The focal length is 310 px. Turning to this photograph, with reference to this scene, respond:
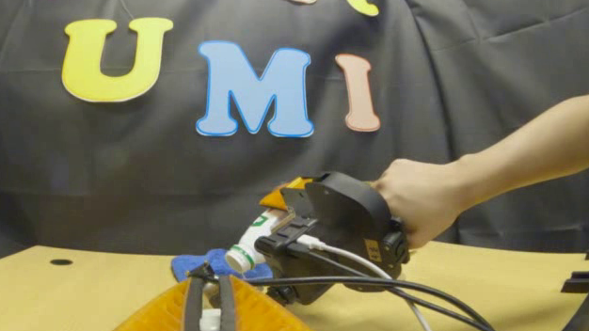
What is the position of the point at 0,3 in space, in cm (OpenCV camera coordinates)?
(-97.9, -66.6, 52.1)

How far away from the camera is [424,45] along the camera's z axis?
116.4 cm

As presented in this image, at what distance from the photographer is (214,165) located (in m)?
0.823

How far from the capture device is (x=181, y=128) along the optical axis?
0.791 metres

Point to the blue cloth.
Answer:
(185, 266)

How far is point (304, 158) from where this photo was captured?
93.6 cm

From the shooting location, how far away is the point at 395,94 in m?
1.109

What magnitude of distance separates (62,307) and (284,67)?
927 millimetres

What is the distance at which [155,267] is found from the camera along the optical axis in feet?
2.097

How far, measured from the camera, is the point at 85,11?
69.4 cm

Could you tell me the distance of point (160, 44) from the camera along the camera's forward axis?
30.94 inches

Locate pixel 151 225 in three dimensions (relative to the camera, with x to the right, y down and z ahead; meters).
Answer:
(-0.383, 0.194, 0.757)

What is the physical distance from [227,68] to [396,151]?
67.8cm

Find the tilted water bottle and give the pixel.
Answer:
[250, 245]

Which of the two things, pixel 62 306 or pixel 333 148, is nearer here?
pixel 62 306

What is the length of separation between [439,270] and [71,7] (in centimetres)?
136.6

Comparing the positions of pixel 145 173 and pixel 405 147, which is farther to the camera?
pixel 405 147

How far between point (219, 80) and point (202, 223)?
47.3cm

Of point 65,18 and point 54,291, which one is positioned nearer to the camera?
point 54,291
